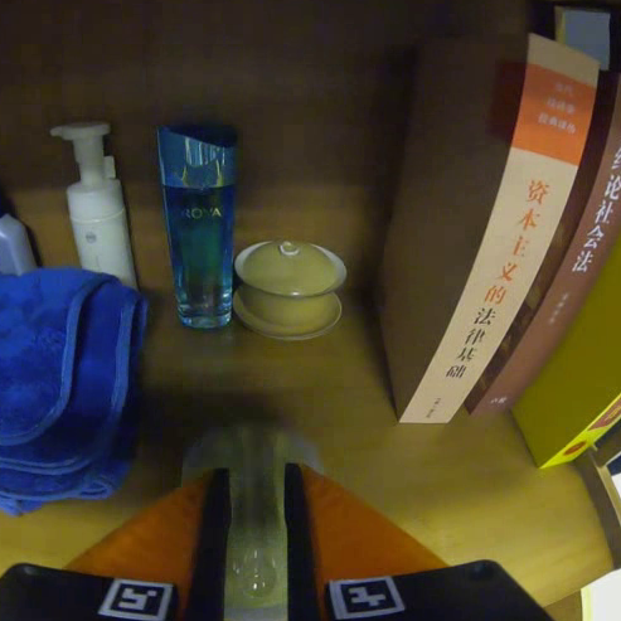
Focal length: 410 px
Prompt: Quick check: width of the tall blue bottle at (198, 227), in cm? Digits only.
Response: 4.7

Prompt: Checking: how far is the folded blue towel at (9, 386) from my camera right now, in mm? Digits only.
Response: 191

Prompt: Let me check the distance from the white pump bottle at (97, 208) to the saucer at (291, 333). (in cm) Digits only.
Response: 18.3

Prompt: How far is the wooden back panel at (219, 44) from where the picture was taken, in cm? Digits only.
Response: 23.1

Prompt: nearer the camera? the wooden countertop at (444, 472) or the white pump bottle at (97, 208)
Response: wooden countertop

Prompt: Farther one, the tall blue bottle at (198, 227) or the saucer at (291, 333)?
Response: saucer

